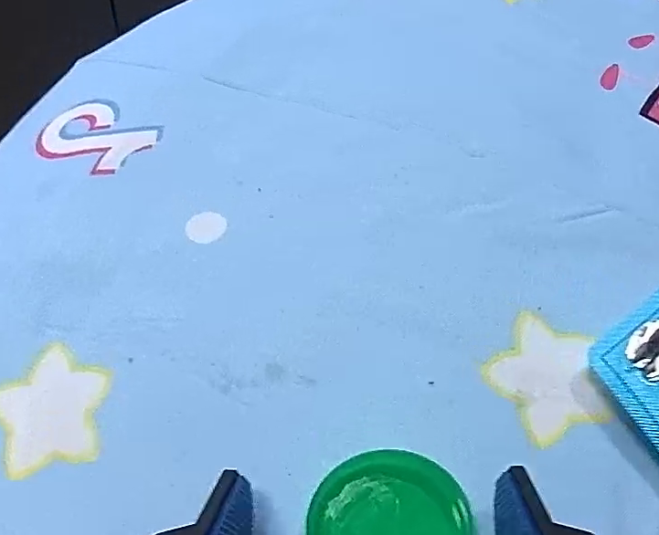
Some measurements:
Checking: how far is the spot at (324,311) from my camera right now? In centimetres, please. 15.5 cm
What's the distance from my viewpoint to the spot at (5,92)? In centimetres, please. 58.9 cm
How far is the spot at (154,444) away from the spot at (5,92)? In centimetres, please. 64.0 cm
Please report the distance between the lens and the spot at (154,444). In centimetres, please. 13.0 cm
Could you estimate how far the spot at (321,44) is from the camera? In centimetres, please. 24.7 cm
